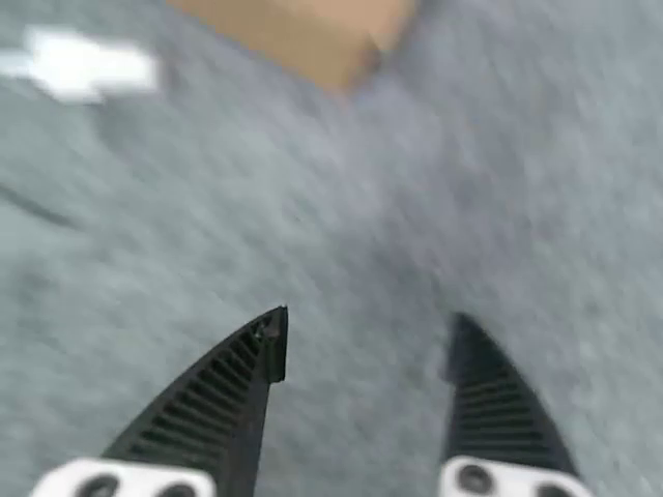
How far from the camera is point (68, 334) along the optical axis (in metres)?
0.193

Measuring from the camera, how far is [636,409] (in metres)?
0.237

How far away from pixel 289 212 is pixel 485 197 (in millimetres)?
95

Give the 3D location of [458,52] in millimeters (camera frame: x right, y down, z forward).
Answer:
(58, -97, 231)

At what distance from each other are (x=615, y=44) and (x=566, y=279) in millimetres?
127

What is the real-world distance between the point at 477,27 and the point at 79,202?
0.668ft

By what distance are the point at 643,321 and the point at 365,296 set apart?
14.7 centimetres

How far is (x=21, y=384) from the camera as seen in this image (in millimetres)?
188

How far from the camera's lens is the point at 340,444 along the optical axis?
0.683 ft

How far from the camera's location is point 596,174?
236 mm

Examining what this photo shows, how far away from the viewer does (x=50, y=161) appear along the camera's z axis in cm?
19.5

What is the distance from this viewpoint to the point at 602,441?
0.763 ft

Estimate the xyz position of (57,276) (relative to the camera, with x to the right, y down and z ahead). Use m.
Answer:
(-0.116, 0.011, 0.193)

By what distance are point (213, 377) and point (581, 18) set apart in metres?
0.257

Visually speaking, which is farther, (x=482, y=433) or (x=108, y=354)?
(x=108, y=354)

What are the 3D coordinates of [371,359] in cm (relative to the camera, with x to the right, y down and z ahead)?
(1.4, 5.0, 21.2)

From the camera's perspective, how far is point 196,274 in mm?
202

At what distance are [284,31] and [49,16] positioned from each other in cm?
10.0

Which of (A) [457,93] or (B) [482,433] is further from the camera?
(A) [457,93]

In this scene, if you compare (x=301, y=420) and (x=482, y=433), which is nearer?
(x=482, y=433)

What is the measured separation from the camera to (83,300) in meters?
0.194
